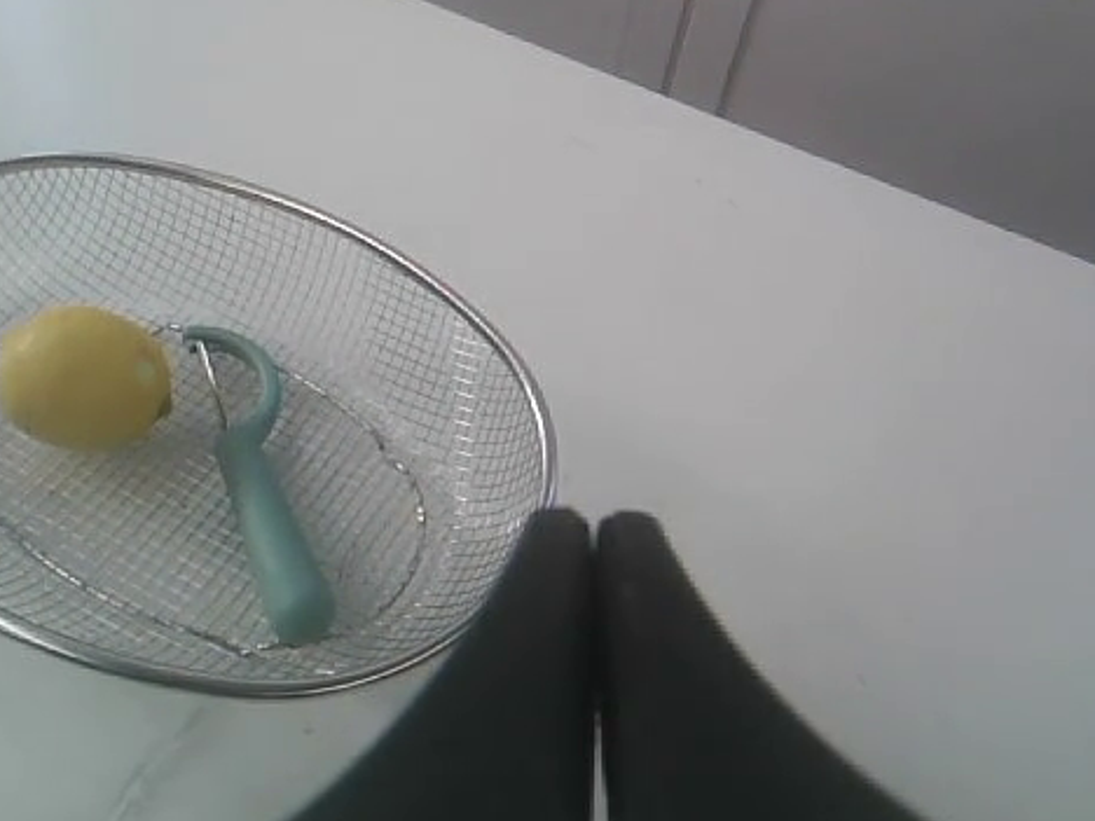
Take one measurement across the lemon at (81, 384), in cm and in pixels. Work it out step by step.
True size ≈ 5.7 cm
Edge pixels: (81, 307), (81, 450)
Size in pixels = 450 − 307 = 143 px
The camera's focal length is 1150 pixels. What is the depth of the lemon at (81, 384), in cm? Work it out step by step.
Depth = focal length × true size / size in pixels = 1150 × 5.7 / 143 = 45.8 cm
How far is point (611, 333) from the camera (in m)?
0.60
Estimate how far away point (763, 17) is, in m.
1.16
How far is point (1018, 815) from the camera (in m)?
0.46
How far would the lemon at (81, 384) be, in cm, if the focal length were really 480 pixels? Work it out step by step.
Depth = focal length × true size / size in pixels = 480 × 5.7 / 143 = 19.1 cm
